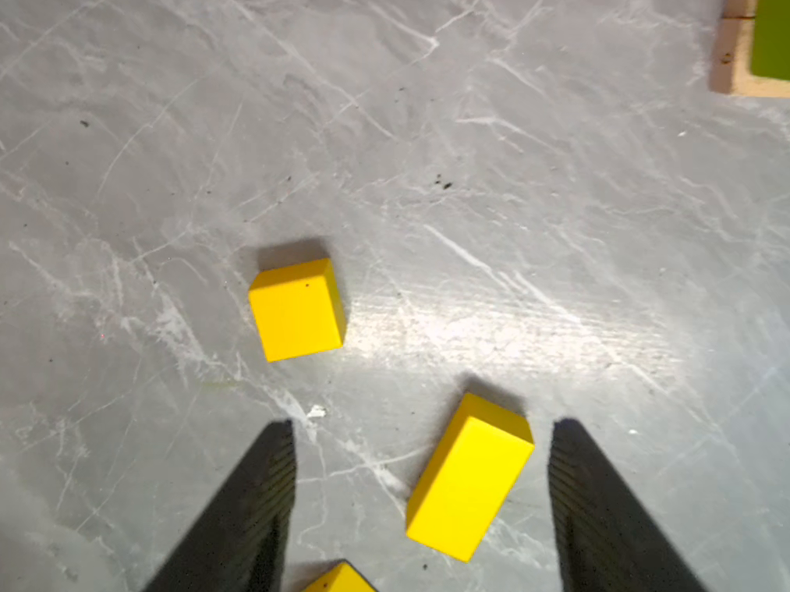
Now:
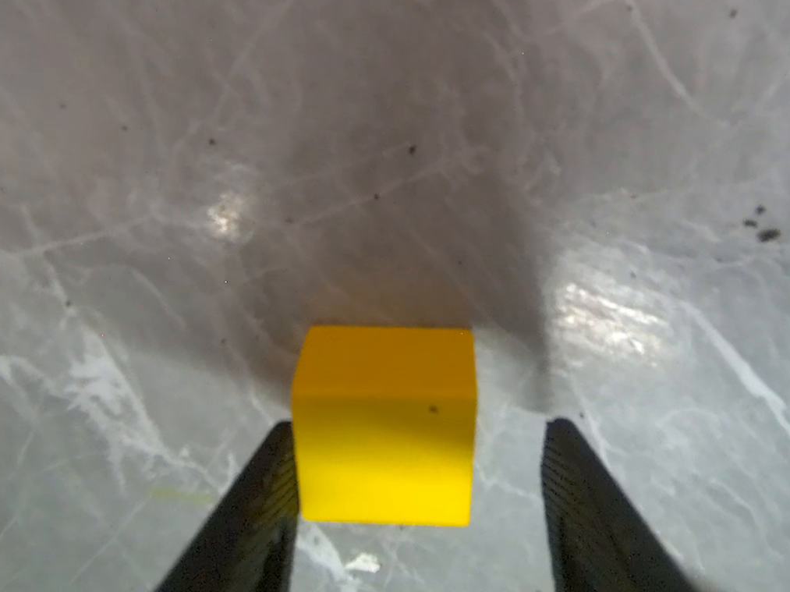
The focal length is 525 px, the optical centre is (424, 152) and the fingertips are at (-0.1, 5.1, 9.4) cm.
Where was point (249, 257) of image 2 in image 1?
[231, 241]
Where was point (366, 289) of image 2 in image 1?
[284, 247]
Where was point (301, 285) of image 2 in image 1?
[256, 251]
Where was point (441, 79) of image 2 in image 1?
[294, 148]
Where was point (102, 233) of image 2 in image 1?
[167, 243]
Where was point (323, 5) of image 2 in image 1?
[243, 129]
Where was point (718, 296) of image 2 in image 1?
[438, 218]
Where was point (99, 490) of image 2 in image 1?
[175, 390]
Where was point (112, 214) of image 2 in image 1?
[171, 233]
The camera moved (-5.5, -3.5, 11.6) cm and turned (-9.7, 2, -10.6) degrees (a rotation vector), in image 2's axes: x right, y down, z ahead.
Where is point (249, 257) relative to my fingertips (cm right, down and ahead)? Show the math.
Same point in image 1: (231, 241)
Lens distortion: small
Corrected for the turn = (231, 241) rotated by (9.7, -2, 10.6) degrees = (207, 114)
Parallax in y = 114 - 257 = -143 px
Pixels from centre = 114 - 152 = -38 px
Depth = (focal length · move down - pixels from centre · move ahead) / parallax = (525 · (-3.5) - (-38) · 11.6) / (-143) = (-1837.5 - (-440.8)) / (-143) = -1396.7 / (-143) = 9.8 cm
Right of the camera ≈ -3.3 cm
Down from the camera ≈ 1.8 cm
Offset = (right, down, depth) - fingertips = (-3.3, 1.8, 9.8) - (-0.1, 5.1, 9.4) = (-3.2, -3.3, 0.4) cm
If I closed now, would that point be between the fingertips? no
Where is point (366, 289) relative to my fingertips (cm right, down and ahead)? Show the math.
Same point in image 1: (284, 247)
Lens distortion: small
Corrected for the turn = (284, 247) rotated by (9.7, -2, 10.6) degrees = (259, 129)
Parallax in y = 129 - 289 = -160 px
Pixels from centre = 129 - 152 = -23 px
Depth = (focal length · move down - pixels from centre · move ahead) / parallax = (525 · (-3.5) - (-23) · 11.6) / (-160) = (-1837.5 - (-266.8)) / (-160) = -1570.7 / (-160) = 9.8 cm
Right of the camera ≈ -1.1 cm
Down from the camera ≈ 2.4 cm
Offset = (right, down, depth) - fingertips = (-1.1, 2.4, 9.8) - (-0.1, 5.1, 9.4) = (-1.0, -2.7, 0.4) cm
If I closed now, would that point be between the fingertips? no
